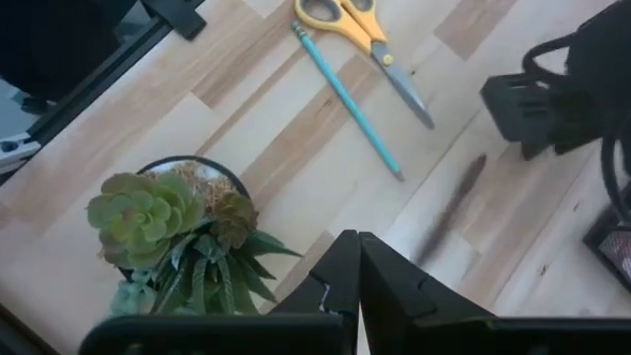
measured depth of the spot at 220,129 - 12.7 in
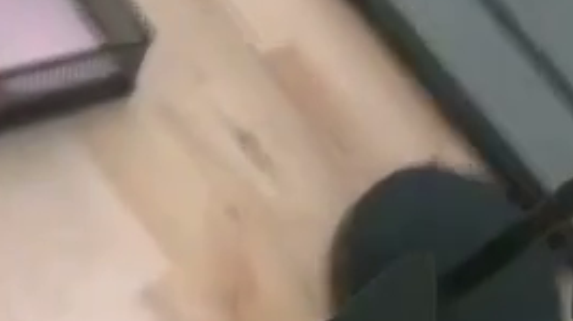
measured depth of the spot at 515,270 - 16.6 in
